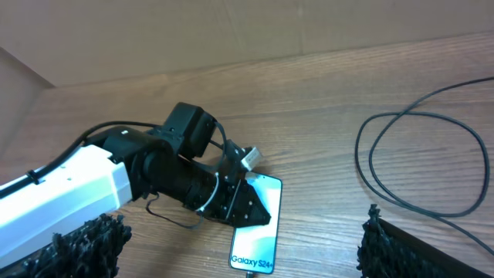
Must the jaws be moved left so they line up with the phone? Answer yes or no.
No

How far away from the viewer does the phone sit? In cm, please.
41 centimetres

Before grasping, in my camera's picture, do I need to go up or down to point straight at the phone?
Down

